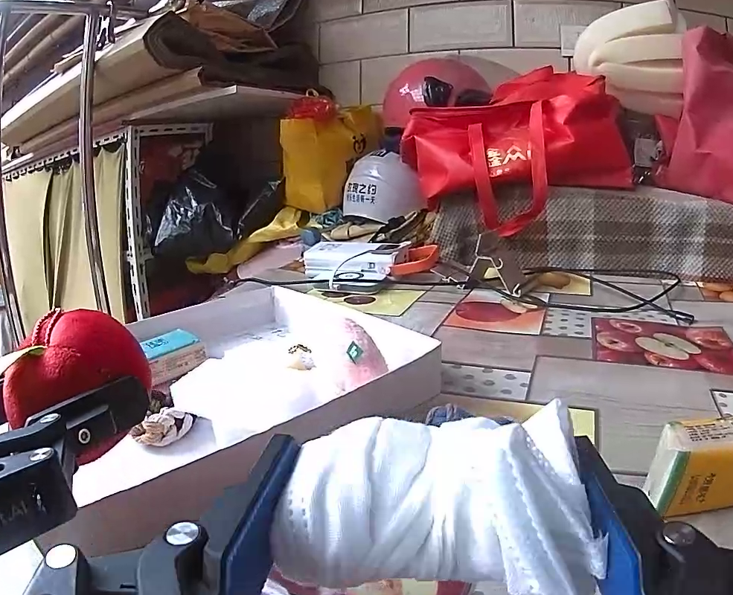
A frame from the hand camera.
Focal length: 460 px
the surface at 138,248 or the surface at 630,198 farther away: The surface at 138,248.
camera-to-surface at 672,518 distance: 18.4 cm.
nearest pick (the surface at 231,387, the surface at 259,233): The surface at 231,387.
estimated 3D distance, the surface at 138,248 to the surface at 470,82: 88.8 cm.
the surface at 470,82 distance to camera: 88.6 cm.
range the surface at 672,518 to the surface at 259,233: 100.3 cm.
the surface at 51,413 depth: 12.1 cm.
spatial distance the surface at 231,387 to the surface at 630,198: 68.3 cm.
